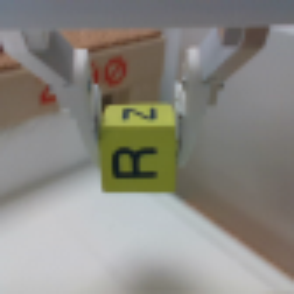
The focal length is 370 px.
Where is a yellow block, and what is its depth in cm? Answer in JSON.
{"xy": [138, 148], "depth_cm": 19.2}
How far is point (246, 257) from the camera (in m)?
0.253
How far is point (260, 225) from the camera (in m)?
0.301
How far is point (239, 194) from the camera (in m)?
0.310
